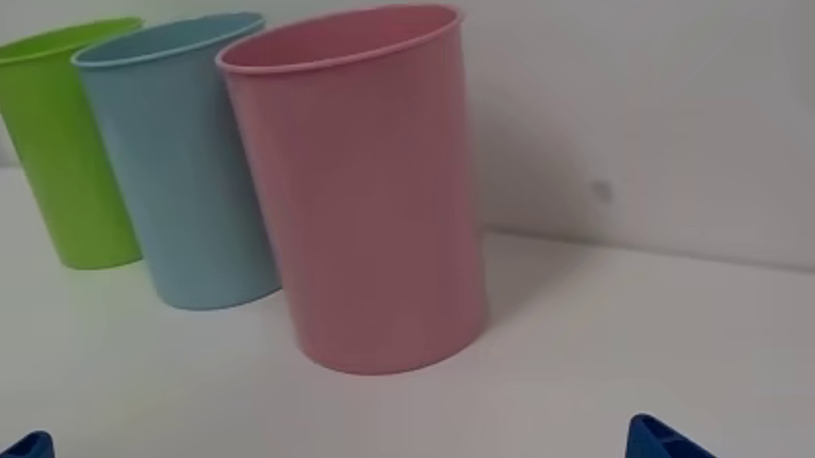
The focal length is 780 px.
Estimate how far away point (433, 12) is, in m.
0.540
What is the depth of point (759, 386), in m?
0.449
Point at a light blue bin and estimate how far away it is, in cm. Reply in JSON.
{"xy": [177, 151], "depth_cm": 59.7}
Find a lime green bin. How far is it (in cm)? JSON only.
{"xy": [46, 112], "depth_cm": 70.8}
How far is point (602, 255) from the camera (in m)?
0.621
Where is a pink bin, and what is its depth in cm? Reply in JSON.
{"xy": [359, 155], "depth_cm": 46.3}
